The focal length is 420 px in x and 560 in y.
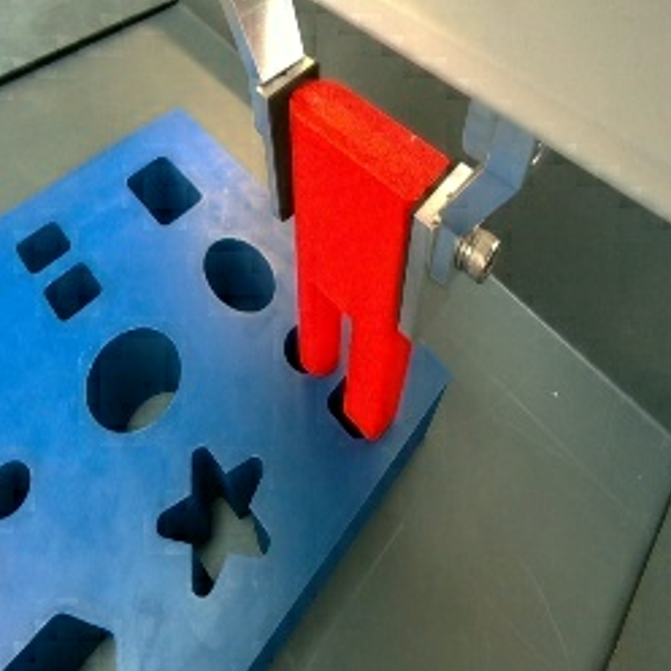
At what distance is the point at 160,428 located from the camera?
0.19m

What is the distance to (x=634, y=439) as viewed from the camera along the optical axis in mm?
256

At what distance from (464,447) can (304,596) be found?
118mm

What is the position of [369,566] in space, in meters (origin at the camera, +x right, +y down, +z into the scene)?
(0.017, 0.088, 0.213)

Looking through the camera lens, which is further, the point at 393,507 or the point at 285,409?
the point at 393,507

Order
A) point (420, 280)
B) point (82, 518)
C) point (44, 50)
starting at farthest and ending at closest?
point (44, 50), point (82, 518), point (420, 280)

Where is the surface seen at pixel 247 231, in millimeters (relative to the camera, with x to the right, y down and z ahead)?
(-50, -45, 241)

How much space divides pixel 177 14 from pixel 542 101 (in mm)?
472

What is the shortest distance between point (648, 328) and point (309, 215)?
0.23 meters

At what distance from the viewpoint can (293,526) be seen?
0.17 m

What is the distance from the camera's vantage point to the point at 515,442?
25.0cm

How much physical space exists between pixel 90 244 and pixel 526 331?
0.27m

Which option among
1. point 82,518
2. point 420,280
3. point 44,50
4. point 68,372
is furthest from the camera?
point 44,50

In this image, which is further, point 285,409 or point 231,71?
point 231,71

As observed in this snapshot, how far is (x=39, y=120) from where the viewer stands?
1.139ft

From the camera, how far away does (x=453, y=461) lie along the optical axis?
0.24 meters

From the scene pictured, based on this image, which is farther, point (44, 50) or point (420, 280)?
point (44, 50)

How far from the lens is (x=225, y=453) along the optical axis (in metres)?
0.18

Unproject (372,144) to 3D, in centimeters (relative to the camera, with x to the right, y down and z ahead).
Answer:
(1.0, -3.9, 11.4)

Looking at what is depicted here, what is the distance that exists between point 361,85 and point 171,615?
0.967 feet

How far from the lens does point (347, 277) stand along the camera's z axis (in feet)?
0.45

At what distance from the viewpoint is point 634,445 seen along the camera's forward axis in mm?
255

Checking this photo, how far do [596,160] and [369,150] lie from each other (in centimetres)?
5.8
